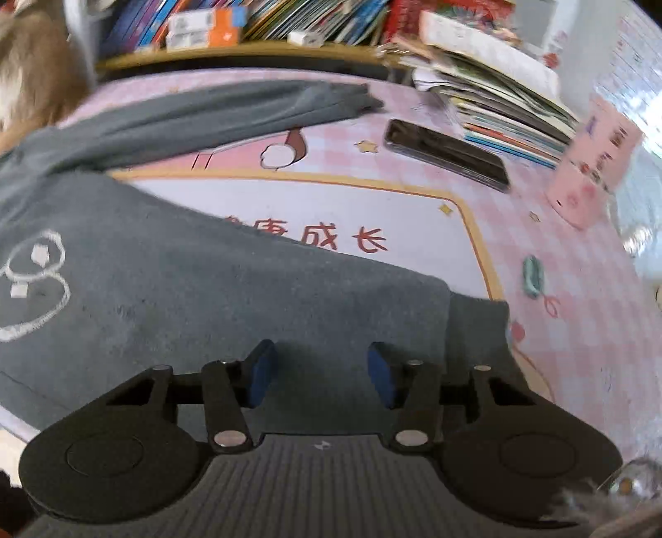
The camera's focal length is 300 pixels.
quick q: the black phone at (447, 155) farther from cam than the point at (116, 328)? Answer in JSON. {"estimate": true}
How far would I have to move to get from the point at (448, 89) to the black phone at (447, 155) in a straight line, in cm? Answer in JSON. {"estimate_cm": 14.4}
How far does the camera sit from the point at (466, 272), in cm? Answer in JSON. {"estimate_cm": 22.2}
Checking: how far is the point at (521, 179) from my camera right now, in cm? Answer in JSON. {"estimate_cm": 32.7}
